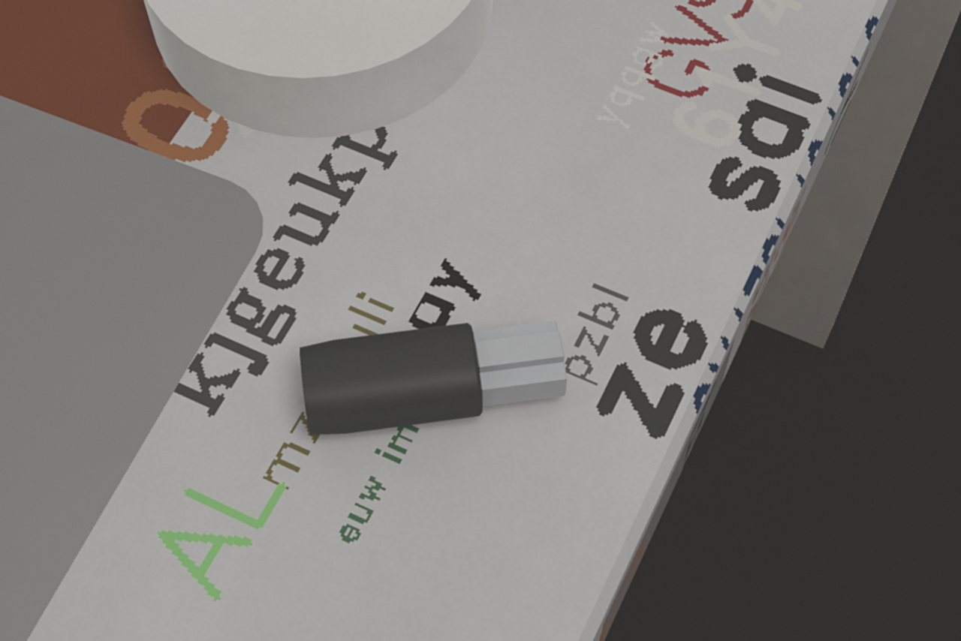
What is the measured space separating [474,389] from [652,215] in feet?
0.184

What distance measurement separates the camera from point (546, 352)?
266 mm

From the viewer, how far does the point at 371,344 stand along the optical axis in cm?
26.5

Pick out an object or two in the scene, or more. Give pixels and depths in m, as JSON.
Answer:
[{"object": "plug", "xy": [427, 375], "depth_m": 0.262}]

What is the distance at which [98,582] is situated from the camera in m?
0.259

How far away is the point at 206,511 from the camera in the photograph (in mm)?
265

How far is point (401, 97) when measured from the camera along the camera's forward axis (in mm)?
299

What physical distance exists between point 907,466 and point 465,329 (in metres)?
0.714

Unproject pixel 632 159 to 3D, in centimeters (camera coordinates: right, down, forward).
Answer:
(3.0, -3.1, 30.0)

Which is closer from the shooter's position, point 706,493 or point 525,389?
point 525,389

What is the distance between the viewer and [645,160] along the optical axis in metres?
0.300

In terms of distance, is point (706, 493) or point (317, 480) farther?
point (706, 493)

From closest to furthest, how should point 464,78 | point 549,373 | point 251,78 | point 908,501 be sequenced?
point 549,373, point 251,78, point 464,78, point 908,501

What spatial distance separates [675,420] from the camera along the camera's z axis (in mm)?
273

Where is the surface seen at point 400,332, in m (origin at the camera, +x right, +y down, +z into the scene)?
(-0.014, 0.002, 0.268)

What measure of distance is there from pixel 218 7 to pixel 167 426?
0.268ft

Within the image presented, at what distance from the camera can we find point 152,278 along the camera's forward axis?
0.288m
